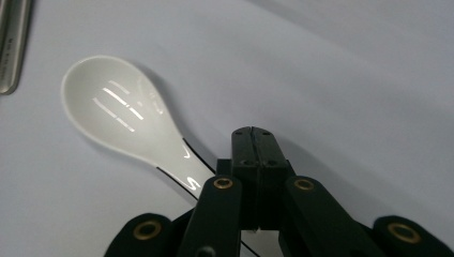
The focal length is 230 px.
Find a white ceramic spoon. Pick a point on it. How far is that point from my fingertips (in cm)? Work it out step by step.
Where the fingertips would meet: pixel (245, 142), depth ≈ 11.2 cm
White ceramic spoon: pixel (120, 109), depth ≈ 10.6 cm
Forward = object depth − fingertip depth = 10.6 − 11.2 = -0.6 cm
Right of the fingertips ≈ -5.7 cm
Down from the fingertips ≈ -1.5 cm
Straight-line distance = √(forward² + right² + down²) = √((-0.6)² + (-5.7)² + (-1.5)²) = 5.9 cm
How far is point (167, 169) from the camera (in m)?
0.114
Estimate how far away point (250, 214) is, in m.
0.075
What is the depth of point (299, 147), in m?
0.113
